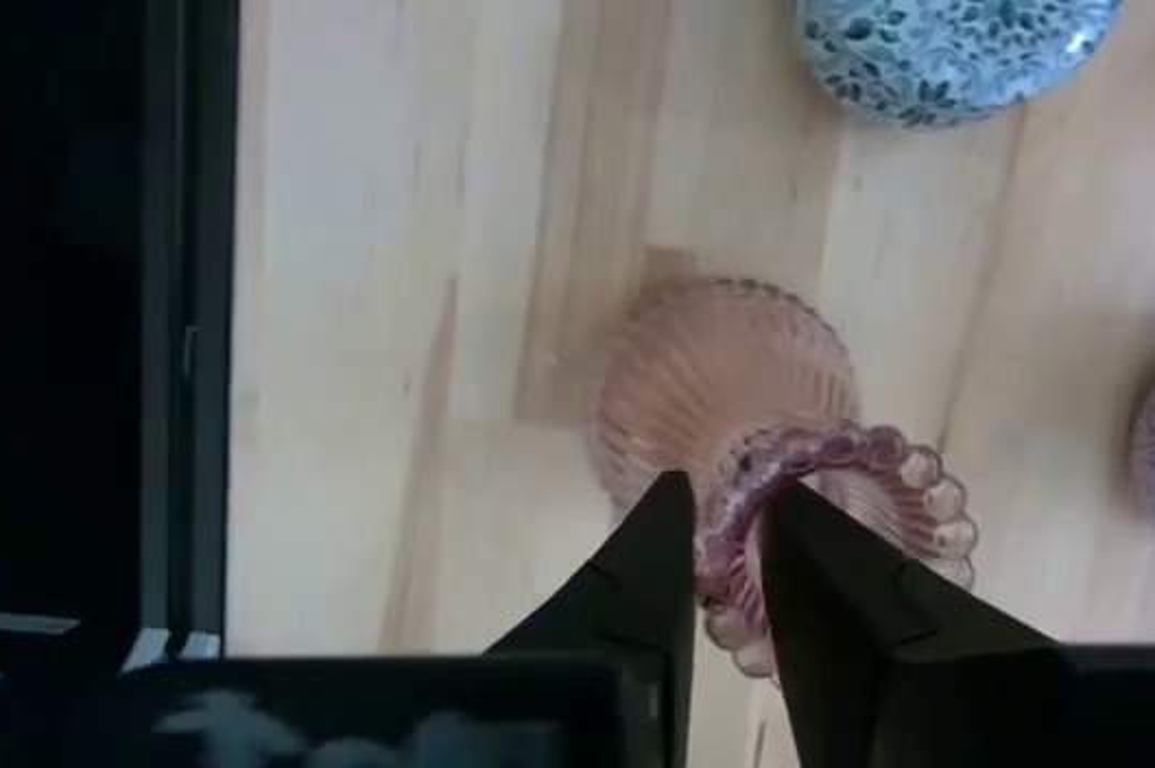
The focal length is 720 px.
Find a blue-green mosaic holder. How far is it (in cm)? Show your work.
Position in the image: (953, 44)
Endpoints: (808, 64), (1081, 64)
Span in pixels = 1081 - 808 = 273 px
True span ≈ 5.5 cm
Depth = focal length · true span / span in pixels = 720 · 5.5 / 273 = 14.5 cm
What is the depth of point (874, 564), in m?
0.074
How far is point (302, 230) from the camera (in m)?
0.166
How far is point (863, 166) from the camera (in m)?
0.170
